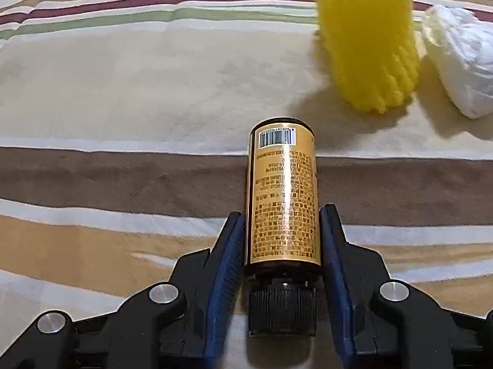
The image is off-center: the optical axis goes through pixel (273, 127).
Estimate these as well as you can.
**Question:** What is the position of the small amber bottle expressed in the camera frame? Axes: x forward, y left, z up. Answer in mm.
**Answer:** (111, -1, -20)

